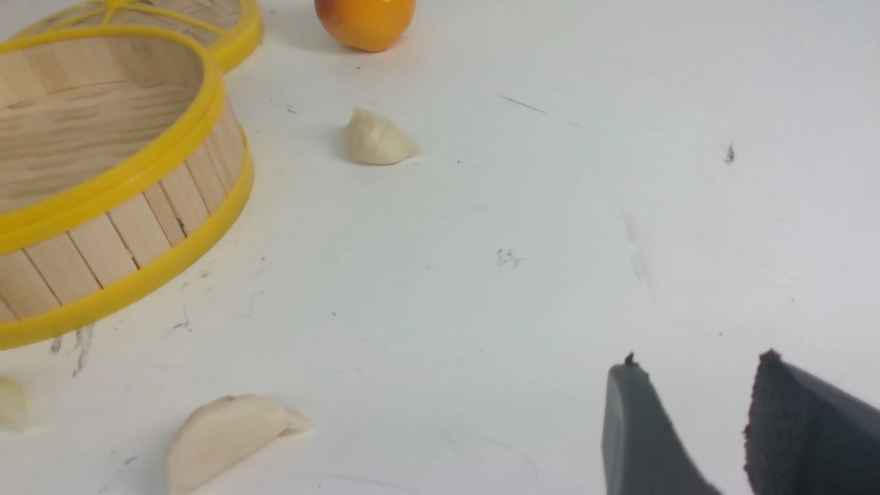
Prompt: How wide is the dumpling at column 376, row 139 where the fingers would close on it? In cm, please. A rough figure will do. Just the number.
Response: 3

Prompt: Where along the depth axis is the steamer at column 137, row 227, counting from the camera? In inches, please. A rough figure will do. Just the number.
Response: 12

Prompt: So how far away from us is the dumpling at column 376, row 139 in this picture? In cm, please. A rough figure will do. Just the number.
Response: 38

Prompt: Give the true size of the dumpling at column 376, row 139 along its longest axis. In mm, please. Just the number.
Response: 47

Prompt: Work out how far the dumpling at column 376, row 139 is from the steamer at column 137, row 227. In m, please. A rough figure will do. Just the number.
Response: 0.14

